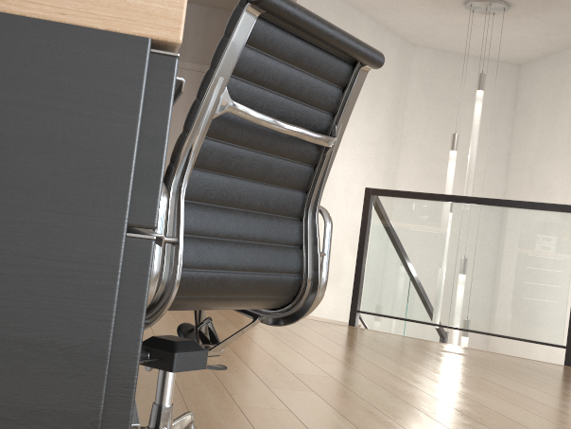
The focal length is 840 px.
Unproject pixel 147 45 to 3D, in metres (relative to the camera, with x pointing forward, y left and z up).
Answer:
(0.57, 0.09, 0.11)

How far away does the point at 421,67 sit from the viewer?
8.67 m

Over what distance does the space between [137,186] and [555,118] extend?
8008 mm

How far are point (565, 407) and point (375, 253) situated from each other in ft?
8.22

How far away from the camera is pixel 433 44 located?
850 cm

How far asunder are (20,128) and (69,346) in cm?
15

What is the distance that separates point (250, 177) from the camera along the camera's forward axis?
1606 mm

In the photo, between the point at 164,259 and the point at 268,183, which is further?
the point at 268,183

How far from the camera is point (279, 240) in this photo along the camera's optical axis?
5.63ft

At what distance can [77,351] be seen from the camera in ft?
1.83

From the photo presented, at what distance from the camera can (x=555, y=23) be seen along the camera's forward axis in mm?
7234

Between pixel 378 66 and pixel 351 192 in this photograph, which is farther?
pixel 351 192

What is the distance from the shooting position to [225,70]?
1.41 meters

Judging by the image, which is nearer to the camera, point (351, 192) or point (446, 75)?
point (351, 192)

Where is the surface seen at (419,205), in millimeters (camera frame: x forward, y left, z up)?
(5835, -934, 66)

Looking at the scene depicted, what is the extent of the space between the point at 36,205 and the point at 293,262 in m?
1.22

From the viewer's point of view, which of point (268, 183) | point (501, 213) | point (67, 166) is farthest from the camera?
point (501, 213)

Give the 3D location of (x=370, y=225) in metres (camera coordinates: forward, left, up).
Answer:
(6.05, -0.61, -0.08)

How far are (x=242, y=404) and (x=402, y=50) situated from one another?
6.20m

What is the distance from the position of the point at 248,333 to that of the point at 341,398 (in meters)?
1.69

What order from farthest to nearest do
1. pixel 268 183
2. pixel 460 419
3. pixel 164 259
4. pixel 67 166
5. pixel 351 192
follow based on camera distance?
1. pixel 351 192
2. pixel 460 419
3. pixel 268 183
4. pixel 164 259
5. pixel 67 166

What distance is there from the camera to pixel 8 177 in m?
0.55

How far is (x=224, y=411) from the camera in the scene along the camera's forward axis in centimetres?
271
